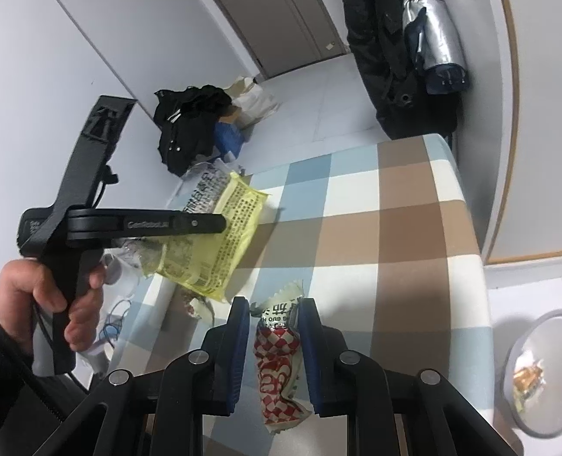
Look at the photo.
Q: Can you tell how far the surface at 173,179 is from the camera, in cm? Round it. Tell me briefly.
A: Somewhere near 134cm.
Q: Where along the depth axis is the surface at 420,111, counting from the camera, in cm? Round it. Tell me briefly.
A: Around 37cm.
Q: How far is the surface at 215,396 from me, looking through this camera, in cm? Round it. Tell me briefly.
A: 6cm, roughly.
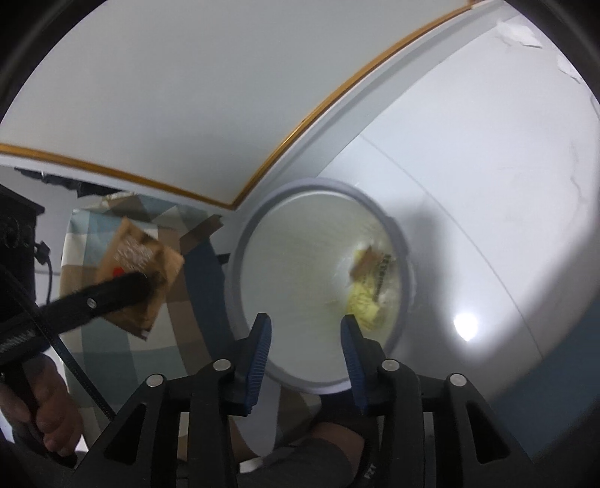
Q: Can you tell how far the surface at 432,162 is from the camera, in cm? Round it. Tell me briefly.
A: Somewhere near 34cm.
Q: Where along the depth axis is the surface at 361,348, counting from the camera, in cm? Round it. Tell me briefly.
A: Around 9cm.
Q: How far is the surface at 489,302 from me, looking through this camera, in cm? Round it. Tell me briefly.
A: 27cm, roughly.
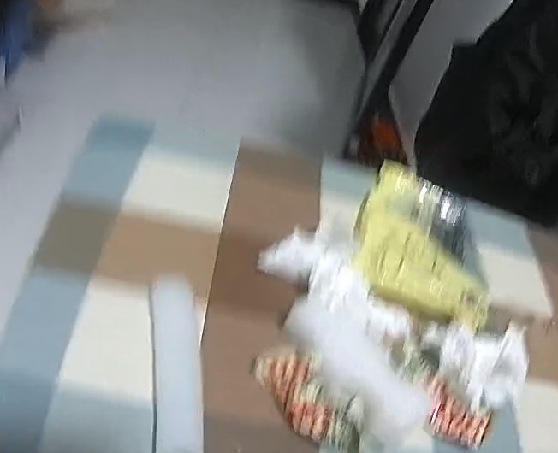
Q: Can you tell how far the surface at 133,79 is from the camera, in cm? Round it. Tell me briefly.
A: Somewhere near 131cm.
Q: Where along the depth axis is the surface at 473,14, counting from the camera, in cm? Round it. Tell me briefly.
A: Around 101cm.
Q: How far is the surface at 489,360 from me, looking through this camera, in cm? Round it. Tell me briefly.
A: 26cm, roughly.
